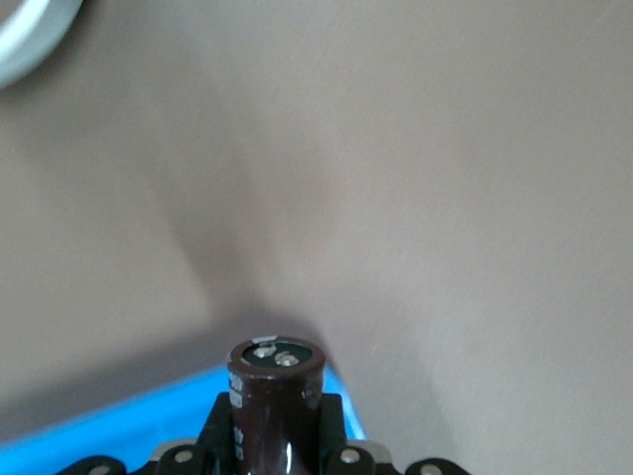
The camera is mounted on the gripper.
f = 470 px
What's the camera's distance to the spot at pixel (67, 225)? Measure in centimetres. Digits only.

23.6

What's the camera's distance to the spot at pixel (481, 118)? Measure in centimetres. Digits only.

22.9

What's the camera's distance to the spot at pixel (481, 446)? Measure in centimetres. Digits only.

26.1

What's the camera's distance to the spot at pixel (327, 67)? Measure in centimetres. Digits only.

22.4

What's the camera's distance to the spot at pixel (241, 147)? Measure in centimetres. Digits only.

23.0

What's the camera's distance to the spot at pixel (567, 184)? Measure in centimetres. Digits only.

23.5

